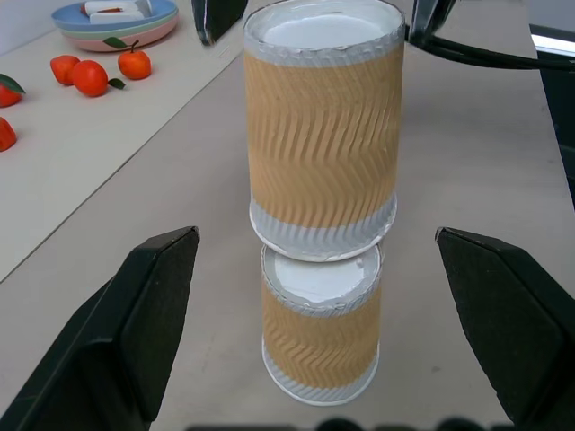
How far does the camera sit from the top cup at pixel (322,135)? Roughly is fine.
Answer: 107 millimeters.
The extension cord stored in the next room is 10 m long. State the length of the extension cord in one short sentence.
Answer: The extension cord is 10 m long.
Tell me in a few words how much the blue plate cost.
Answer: Can't tell from the photo
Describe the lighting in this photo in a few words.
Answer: Bright, fairly even light
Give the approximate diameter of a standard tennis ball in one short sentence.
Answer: A standard tennis ball is about 6.7 cm in diameter.
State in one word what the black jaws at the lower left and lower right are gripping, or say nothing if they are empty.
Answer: Nothing
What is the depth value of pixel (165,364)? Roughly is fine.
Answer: 75 millimeters.
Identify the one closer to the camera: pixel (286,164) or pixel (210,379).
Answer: Pixel (286,164).
